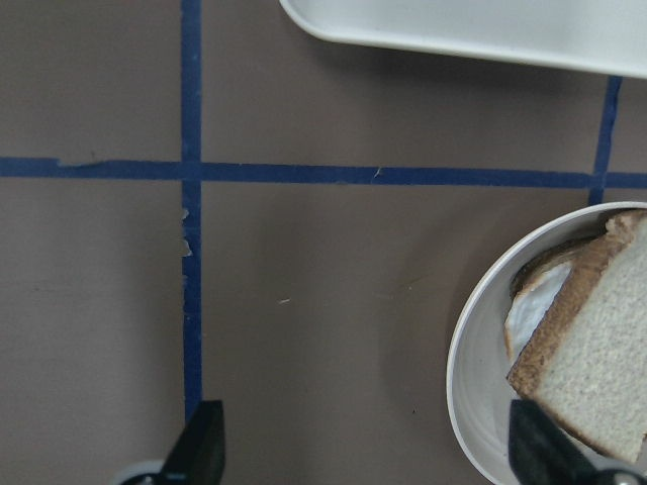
How far do the arm's fingertips sit from the plate at (479, 393) (cm)? Leave out the unit. -> 16.1
How far should the end effector advance along its axis to be level with the bread at (580, 366) (cm)? Leave out the unit. -> 9.2
How far do I shift left or right to line up with the bread at (580, 366) (cm)? Leave out the unit. Positive means right. -> 12.4
